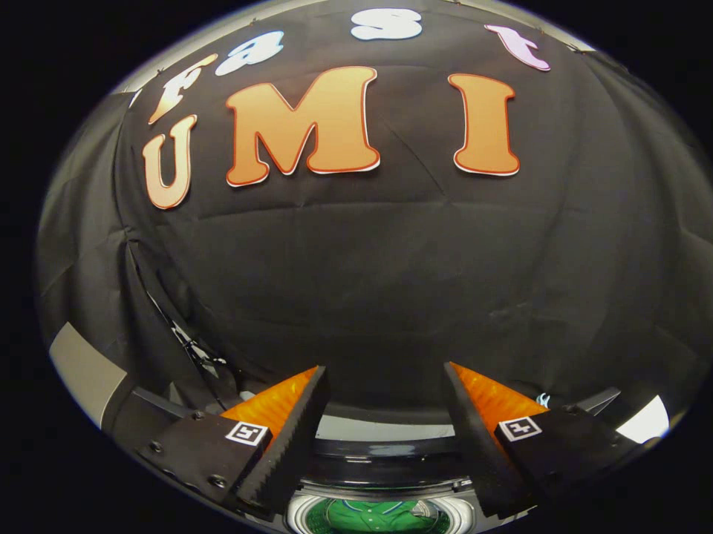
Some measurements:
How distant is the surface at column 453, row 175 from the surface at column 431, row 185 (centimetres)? 5.5 centimetres
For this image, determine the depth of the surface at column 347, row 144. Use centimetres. 45.2 centimetres
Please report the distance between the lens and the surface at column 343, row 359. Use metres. 0.729 metres
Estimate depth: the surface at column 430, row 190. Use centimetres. 46.8 centimetres
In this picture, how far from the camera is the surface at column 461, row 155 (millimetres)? 424 millimetres
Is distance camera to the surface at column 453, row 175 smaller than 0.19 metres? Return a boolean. False
